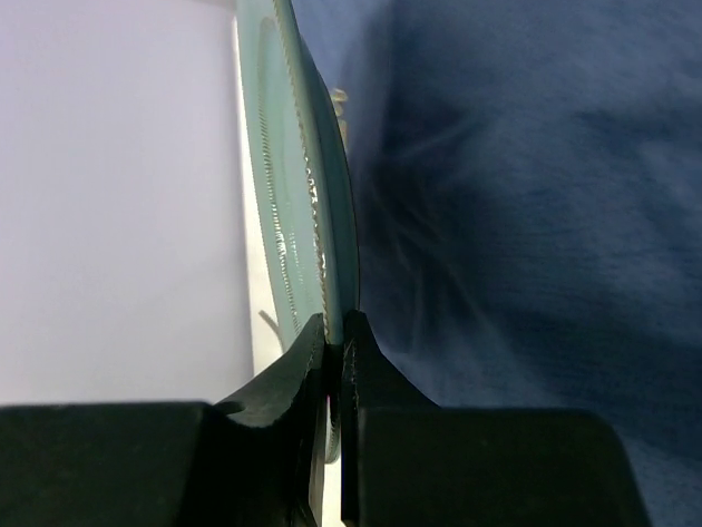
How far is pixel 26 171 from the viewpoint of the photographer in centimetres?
60.2

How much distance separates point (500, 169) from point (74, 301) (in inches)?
26.10

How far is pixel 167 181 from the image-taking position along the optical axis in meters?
0.674

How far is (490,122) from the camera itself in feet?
0.579

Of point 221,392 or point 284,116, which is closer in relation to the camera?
point 284,116

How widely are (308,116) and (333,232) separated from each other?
1.25 inches

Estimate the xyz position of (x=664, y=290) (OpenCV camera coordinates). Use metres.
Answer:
(0.088, 0.007, 0.121)

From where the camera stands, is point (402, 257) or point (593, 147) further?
point (402, 257)

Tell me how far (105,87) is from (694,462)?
74.4 centimetres

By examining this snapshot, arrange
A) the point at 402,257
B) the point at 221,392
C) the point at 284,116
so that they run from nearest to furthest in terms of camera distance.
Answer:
the point at 284,116, the point at 402,257, the point at 221,392

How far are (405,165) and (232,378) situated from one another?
0.605 meters

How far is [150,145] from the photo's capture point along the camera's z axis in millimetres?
660

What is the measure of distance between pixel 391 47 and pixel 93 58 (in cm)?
56.6

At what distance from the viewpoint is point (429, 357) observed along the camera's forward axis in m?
0.242

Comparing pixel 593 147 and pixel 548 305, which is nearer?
pixel 593 147

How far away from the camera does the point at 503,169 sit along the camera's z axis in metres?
0.172

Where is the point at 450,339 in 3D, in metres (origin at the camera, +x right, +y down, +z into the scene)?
(0.050, 0.038, 0.221)

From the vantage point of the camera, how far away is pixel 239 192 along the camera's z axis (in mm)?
718

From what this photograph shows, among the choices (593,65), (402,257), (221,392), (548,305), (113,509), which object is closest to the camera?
(113,509)

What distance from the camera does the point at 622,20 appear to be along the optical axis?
12.1 centimetres

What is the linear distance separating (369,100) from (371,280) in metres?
0.115

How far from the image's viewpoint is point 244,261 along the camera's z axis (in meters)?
0.732

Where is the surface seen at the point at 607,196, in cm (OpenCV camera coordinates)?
(7.6, -2.0, 12.9)
